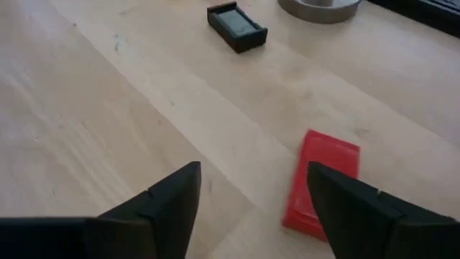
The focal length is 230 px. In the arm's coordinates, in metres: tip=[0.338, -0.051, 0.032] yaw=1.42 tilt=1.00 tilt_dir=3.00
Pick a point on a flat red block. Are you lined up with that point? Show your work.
Flat red block: pixel (328, 152)
Where the gripper would land, going straight down: (249, 200)
Gap right in the image: about 0.050 m
Gap up in the image: about 0.025 m
Image right, in the arm's axes = (cos(yaw), sin(yaw)) = (cos(1.42), sin(1.42)) = (0.150, 0.989)
Image up, in the arm's axes = (-sin(yaw), cos(yaw)) = (-0.989, 0.150)
Move = gap right * image right + gap up * image up = 0.050 * (0.150, 0.989) + 0.025 * (-0.989, 0.150) = (-0.017, 0.053) m
New position = tip + move = (0.338, -0.051) + (-0.017, 0.053) = (0.321, 0.002) m
Distance to move = sqrt((-0.017)^2 + 0.053^2) = 0.056 m
Lined up (within 0.02 m)? 0.056 >= 0.02, so no
